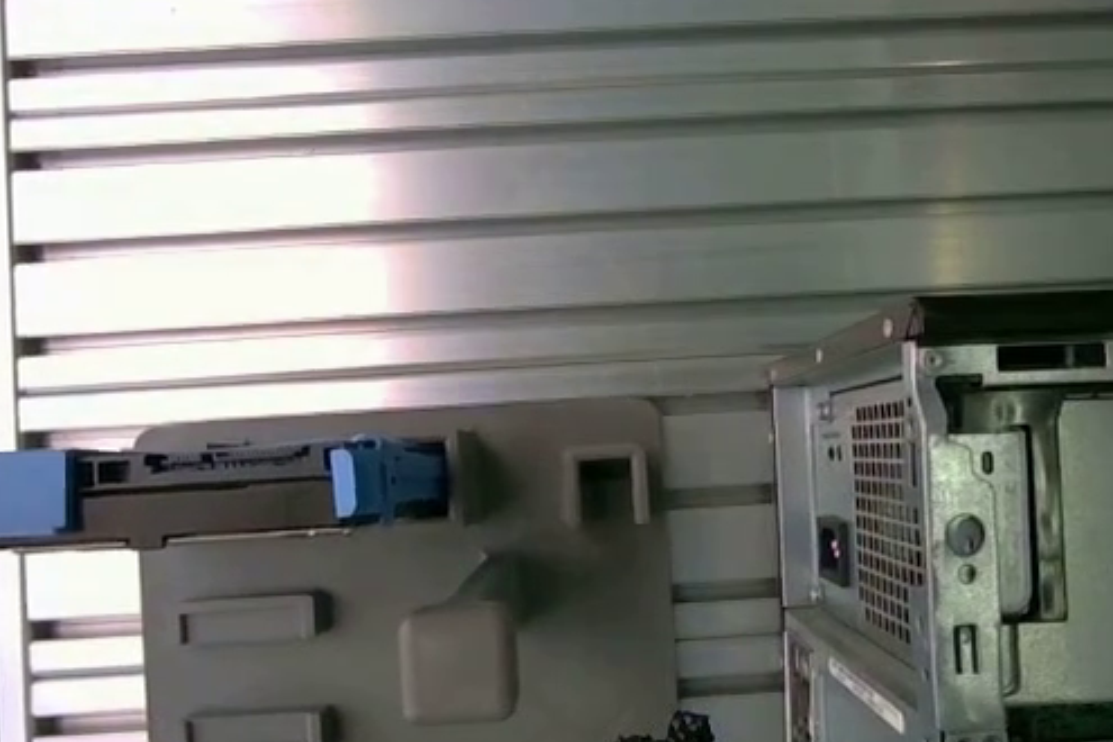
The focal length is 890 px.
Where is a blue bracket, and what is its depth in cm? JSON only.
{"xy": [385, 477], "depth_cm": 22.6}
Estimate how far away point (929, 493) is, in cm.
20.6
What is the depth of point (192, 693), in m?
0.358
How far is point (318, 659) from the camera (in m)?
0.361
